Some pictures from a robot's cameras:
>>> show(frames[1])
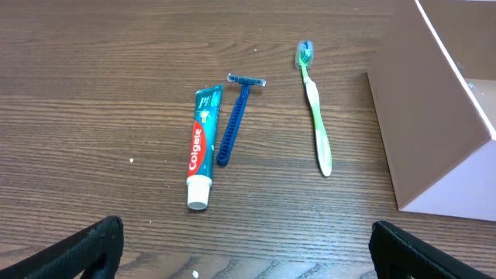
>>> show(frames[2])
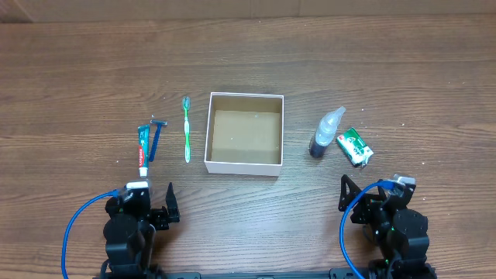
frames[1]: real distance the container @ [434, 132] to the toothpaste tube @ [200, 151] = 0.177m
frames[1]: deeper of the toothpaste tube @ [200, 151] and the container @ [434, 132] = The toothpaste tube
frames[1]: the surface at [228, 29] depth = 0.374m
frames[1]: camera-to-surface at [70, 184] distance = 0.223m
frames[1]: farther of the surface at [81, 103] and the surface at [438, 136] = The surface at [81, 103]
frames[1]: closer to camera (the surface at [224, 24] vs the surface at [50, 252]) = The surface at [50, 252]
